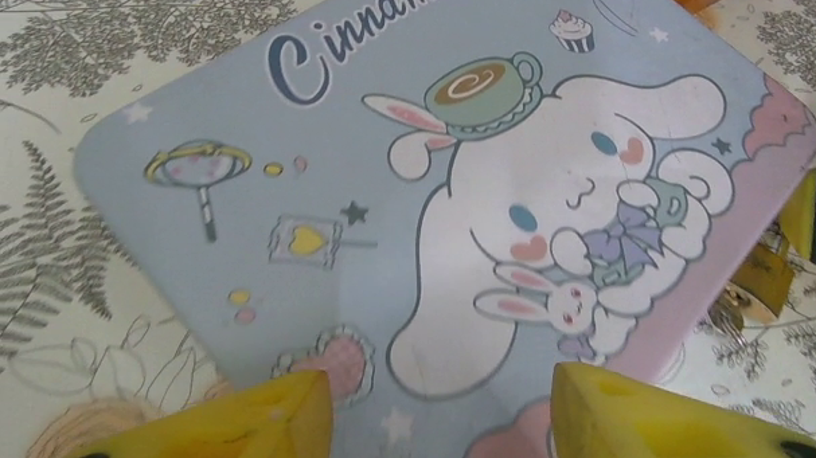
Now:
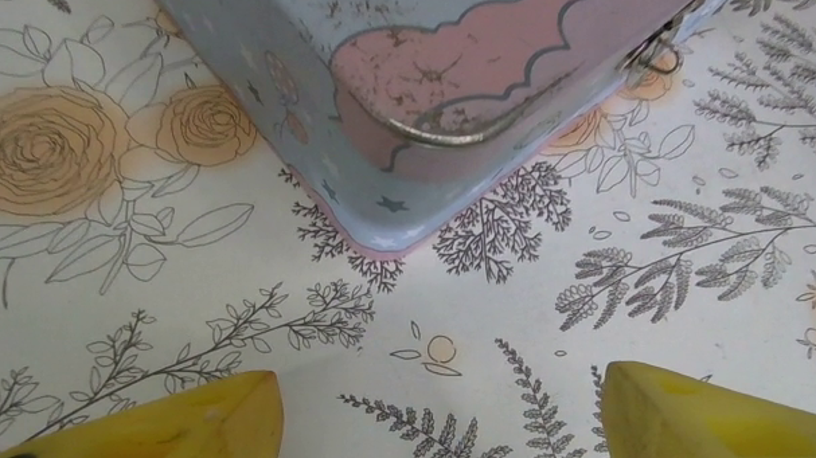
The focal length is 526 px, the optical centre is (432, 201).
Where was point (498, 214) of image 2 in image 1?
out of view
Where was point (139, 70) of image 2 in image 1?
[174, 369]
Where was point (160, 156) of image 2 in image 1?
out of view
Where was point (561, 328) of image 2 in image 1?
out of view
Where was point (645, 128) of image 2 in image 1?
hidden
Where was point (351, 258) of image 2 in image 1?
out of view
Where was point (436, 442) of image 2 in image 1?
out of view
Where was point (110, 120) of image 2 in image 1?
hidden
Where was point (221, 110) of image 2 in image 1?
hidden
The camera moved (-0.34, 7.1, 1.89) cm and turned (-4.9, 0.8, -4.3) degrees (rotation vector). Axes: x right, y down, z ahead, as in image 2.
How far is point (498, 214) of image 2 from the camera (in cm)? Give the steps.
Match in image 1: out of view, so can't triangulate
Depth by eye ~ 15.6 cm
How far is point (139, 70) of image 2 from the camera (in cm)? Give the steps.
Match in image 1: (174, 369)
Lens distortion: small
With the camera's turn undone = (174, 369) rotated by (4.9, -0.8, 4.3) degrees = (160, 302)
Parallax in y = 302 - 70 = 232 px
Pixels from centre = 302 - 201 = 101 px
Depth = (focal length * move down - pixels from centre * move ahead) / parallax = (526 * 7.1 - 101 * 1.89) / 232 = (3734.6 - 190.89) / 232 = 3543.71 / 232 = 15.3 cm
